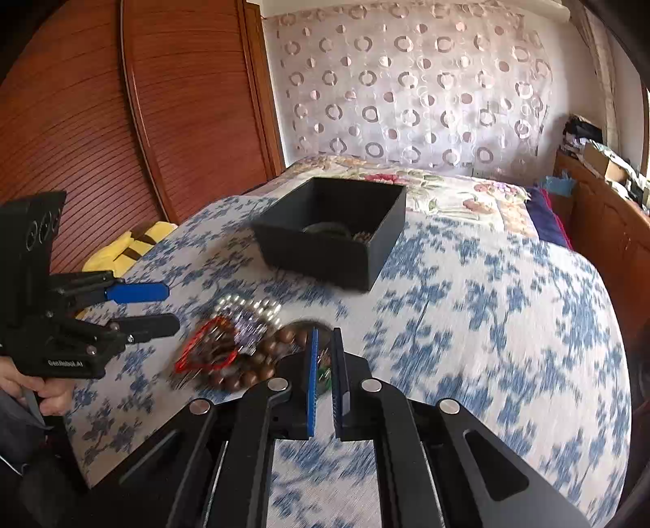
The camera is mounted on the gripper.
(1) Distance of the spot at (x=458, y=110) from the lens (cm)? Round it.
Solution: 140cm
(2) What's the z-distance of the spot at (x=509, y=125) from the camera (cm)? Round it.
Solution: 125cm
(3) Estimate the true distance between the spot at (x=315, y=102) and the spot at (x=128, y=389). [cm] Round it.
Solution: 231cm
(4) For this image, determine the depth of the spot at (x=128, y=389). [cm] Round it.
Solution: 17cm
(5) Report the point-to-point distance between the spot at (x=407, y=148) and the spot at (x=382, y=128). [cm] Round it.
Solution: 26cm
